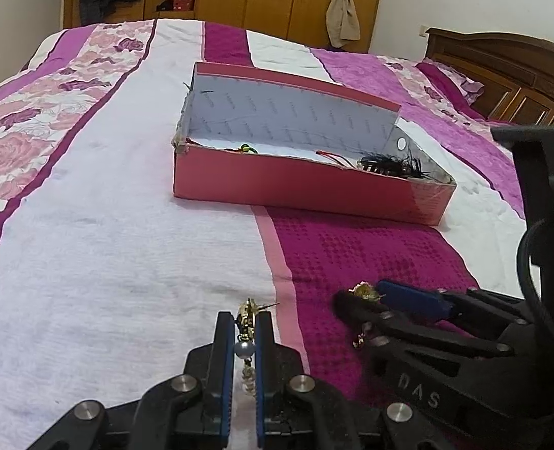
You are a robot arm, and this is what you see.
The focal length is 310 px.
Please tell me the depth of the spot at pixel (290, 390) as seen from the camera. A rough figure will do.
0.07 meters
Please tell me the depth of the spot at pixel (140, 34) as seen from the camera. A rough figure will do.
0.94 meters
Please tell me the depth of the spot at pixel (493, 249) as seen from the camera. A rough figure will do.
0.28 meters
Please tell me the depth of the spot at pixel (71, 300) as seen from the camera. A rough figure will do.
0.14 meters
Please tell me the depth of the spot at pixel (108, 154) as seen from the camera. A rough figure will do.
0.27 meters
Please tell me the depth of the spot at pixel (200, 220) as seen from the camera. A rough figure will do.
0.21 meters
